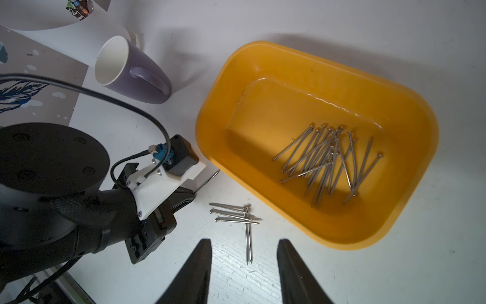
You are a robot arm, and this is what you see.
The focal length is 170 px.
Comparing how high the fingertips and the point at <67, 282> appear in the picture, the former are higher.
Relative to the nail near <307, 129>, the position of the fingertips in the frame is lower.
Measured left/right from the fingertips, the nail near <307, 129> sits 9.0 cm to the right.
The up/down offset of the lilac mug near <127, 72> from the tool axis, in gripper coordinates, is 7.1 cm up.
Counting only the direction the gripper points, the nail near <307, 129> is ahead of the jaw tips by 16.9 cm.
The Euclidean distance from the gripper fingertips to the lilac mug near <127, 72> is 29.0 cm.
